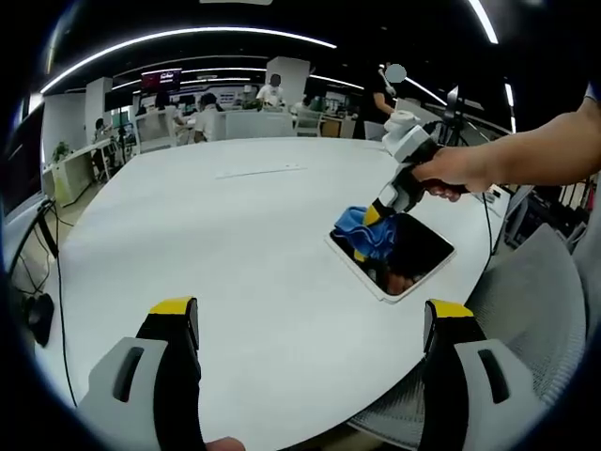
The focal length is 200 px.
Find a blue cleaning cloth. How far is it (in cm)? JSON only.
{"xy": [374, 240], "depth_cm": 30.6}
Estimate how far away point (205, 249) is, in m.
0.299
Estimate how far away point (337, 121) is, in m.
3.983
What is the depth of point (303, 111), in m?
2.973
